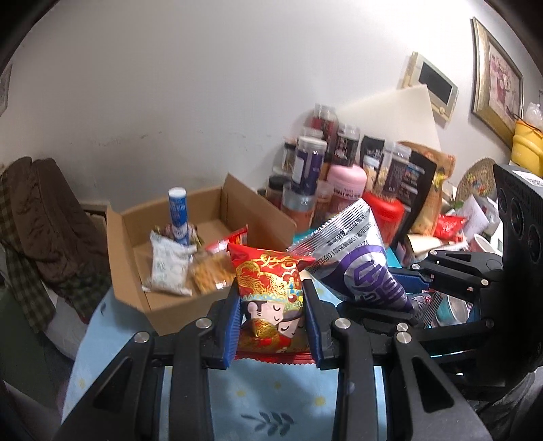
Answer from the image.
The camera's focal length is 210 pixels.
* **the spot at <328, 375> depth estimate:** 9.2 in
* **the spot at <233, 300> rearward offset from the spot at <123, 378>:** 2.0 in
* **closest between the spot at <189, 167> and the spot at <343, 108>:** the spot at <343, 108>
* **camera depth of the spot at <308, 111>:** 20.1 in
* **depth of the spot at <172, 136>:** 21.7 in
